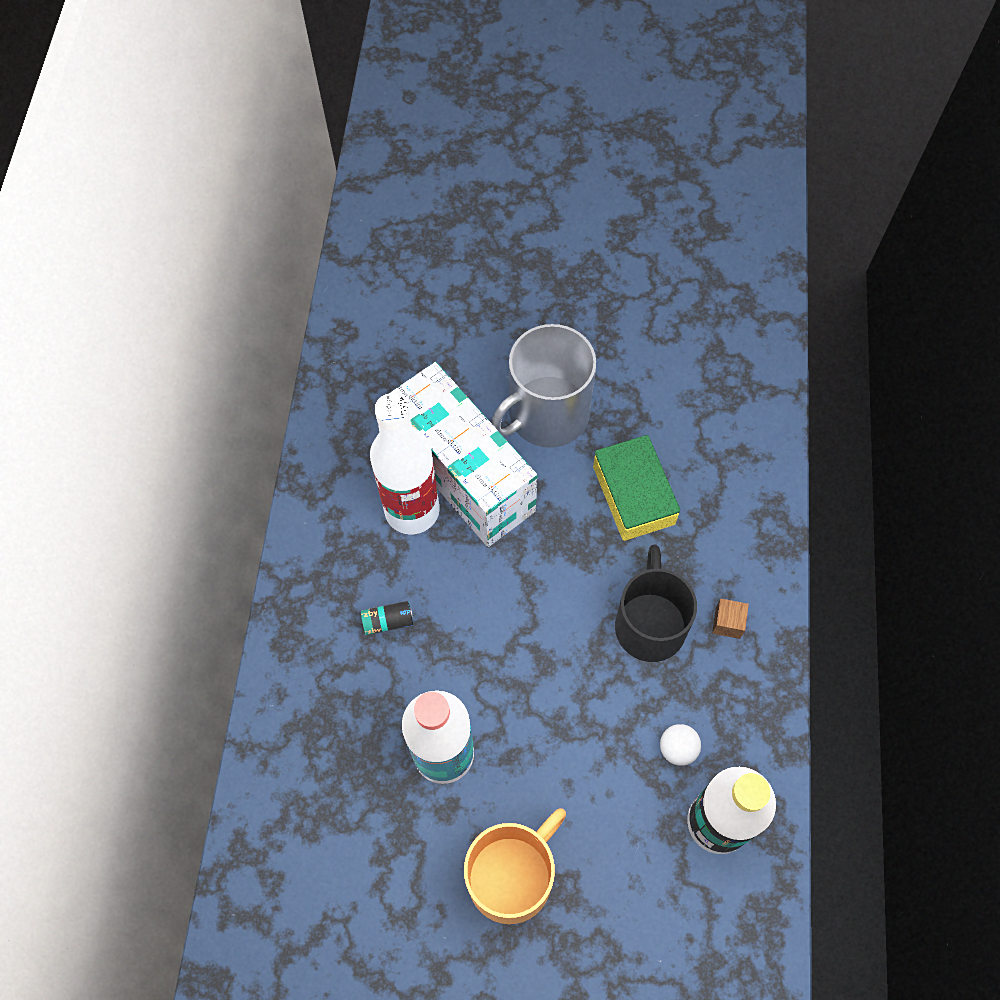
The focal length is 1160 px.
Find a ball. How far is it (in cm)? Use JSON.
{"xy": [680, 745], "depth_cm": 111.1}
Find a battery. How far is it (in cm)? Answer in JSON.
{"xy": [386, 617], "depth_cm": 118.1}
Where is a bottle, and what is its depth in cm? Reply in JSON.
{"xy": [731, 810], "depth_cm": 98.2}
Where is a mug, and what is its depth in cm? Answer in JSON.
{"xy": [512, 870], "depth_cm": 110.1}
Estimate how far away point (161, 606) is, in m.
1.389
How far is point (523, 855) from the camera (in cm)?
110.6
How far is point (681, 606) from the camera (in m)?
1.188
